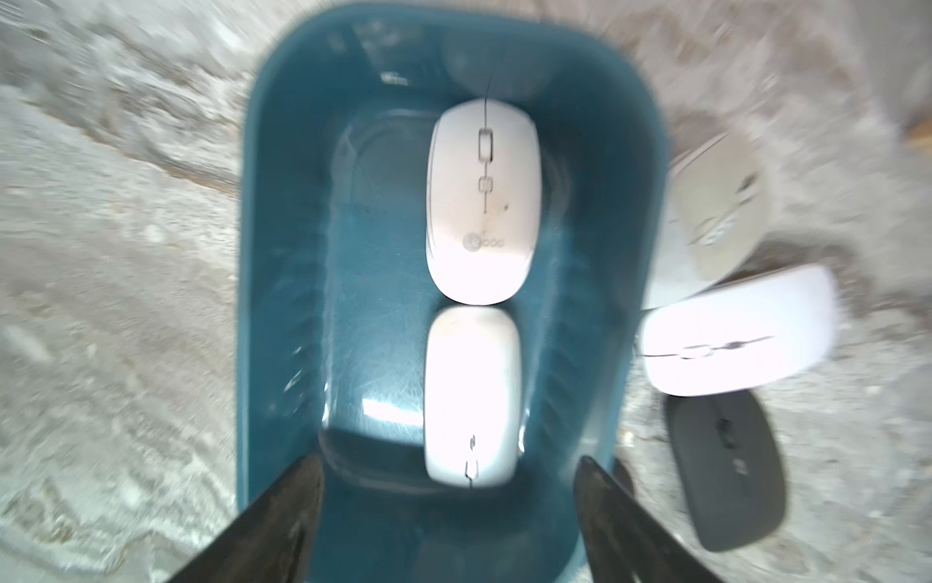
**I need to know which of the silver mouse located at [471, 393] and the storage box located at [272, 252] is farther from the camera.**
the silver mouse

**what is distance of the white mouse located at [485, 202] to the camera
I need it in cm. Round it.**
around 16 centimetres

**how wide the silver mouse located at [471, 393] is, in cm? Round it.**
around 6 centimetres

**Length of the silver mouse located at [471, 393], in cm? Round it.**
around 10 centimetres

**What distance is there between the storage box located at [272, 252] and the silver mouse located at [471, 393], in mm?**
around 123 millimetres

